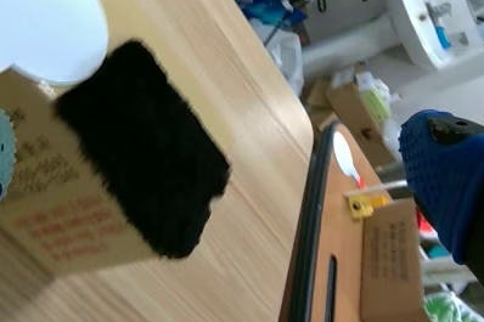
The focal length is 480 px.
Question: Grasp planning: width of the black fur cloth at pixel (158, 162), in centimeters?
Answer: 8.9 centimeters

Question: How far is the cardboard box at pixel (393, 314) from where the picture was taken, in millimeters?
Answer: 571 millimeters

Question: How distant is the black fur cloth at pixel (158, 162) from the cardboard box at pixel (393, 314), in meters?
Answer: 0.463 meters

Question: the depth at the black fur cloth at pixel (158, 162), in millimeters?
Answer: 226 millimeters

